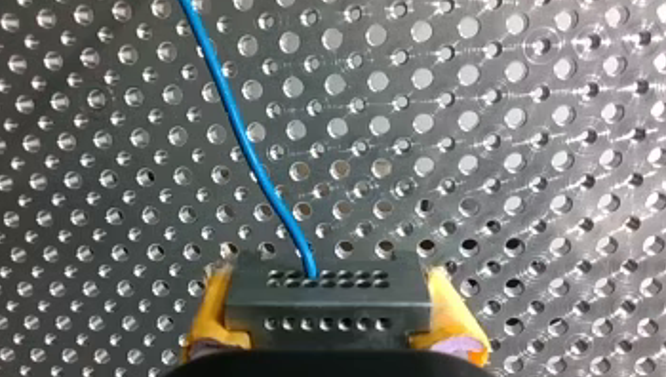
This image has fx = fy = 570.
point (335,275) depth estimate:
13.1 centimetres
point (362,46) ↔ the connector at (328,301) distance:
16.8 centimetres
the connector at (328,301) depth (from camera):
12.1 centimetres
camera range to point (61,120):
29.1 centimetres
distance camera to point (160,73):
27.9 centimetres
